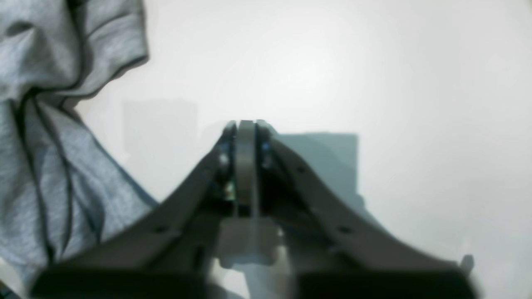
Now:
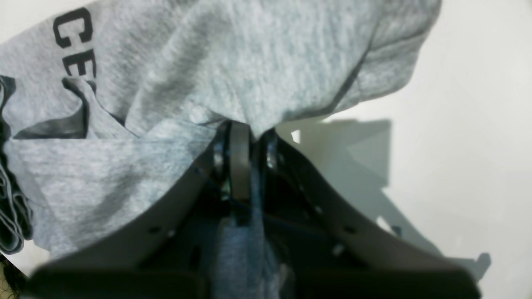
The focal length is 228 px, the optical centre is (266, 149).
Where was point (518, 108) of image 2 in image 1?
[502, 45]
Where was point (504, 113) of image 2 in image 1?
[489, 51]
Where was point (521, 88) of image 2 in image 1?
[504, 23]
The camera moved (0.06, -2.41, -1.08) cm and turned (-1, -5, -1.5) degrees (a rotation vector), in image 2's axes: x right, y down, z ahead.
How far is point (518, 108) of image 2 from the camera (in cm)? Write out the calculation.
In image 1: (502, 45)
Lens distortion: small
Corrected for the turn = (502, 45) rotated by (1, 5, 1.5) degrees = (553, 36)
Parallax in y = 36 - 108 = -72 px
Pixels from centre = 36 - 149 = -113 px
Depth = (focal length · move down - pixels from centre · move ahead) / parallax = (228 · (-2.41) - (-113) · (-1.08)) / (-72) = (-549.48 - 122.04) / (-72) = -671.52 / (-72) = 9.3 cm
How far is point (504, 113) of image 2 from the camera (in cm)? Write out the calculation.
In image 1: (489, 51)
Lens distortion: small
Corrected for the turn = (489, 51) rotated by (1, 5, 1.5) degrees = (537, 43)
Parallax in y = 43 - 113 = -70 px
Pixels from centre = 43 - 149 = -106 px
Depth = (focal length · move down - pixels from centre · move ahead) / parallax = (228 · (-2.41) - (-106) · (-1.08)) / (-70) = (-549.48 - 114.48) / (-70) = -663.96 / (-70) = 9.5 cm
